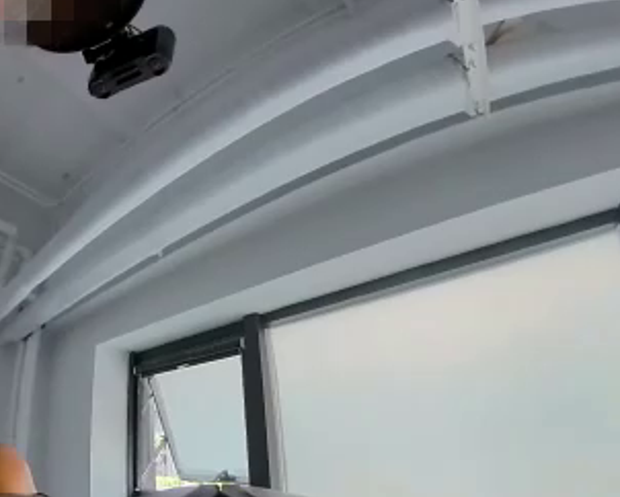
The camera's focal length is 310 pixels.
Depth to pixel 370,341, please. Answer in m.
1.246 m, roughly.

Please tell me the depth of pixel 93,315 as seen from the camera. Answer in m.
Close to 1.495 m.

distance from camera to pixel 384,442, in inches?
Around 41.2 in.

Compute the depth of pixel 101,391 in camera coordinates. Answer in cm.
Roughly 128.8 cm.

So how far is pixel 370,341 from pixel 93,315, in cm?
About 152.8 cm.

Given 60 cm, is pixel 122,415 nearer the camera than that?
no

